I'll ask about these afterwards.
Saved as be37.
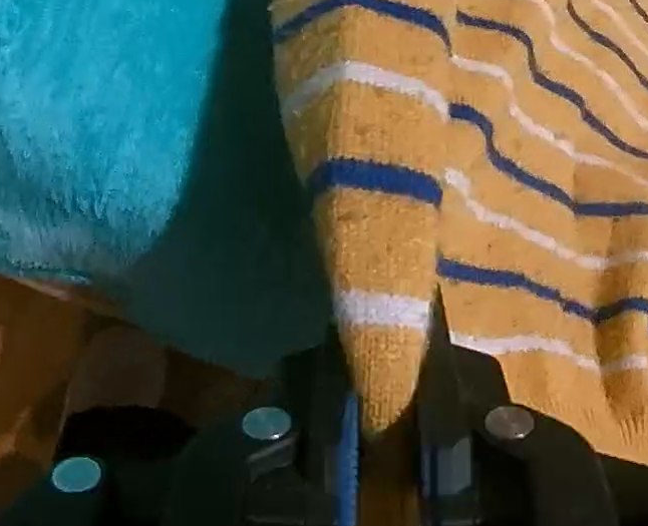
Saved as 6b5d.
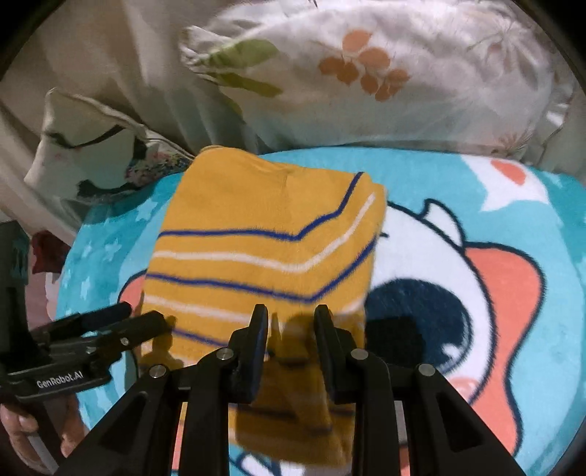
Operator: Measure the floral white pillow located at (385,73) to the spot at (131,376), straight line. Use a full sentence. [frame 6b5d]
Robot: In the real scene, the floral white pillow located at (385,73) and the spot at (131,376) are separated by 41.7 centimetres, point to point.
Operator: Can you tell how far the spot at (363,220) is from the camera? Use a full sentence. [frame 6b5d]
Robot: The photo places the spot at (363,220) at a depth of 15.1 centimetres.
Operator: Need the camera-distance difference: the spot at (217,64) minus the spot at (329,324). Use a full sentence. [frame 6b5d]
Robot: The offset in depth of the spot at (217,64) relative to the spot at (329,324) is 6.1 centimetres.
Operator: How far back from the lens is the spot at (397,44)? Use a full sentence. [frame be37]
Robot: From where the picture was taken, the spot at (397,44) is about 12.4 centimetres away.
